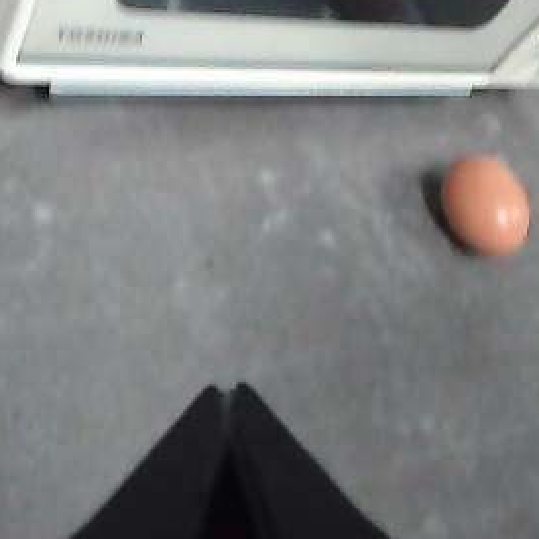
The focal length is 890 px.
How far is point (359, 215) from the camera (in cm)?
47.7
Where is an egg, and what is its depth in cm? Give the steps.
Position in the image: (484, 205)
Endpoints: (485, 158), (485, 252)
Size in pixels = 252 − 158 = 94 px
Physical size ≈ 5.5 cm
Distance from the camera = focal length × physical size ÷ size in pixels = 890 × 5.5 ÷ 94 = 52.1 cm
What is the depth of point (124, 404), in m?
0.359
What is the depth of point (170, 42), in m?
0.414
